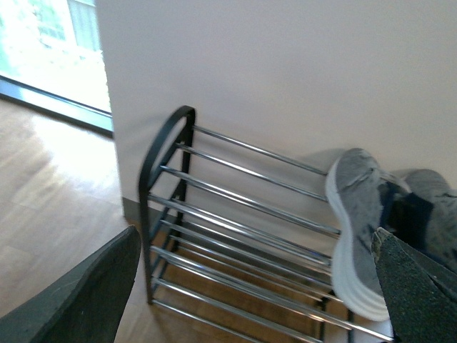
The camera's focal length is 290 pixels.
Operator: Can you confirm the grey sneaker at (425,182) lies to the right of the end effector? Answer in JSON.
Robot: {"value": true}
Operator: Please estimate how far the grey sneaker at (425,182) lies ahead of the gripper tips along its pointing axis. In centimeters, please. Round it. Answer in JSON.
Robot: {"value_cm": 28}
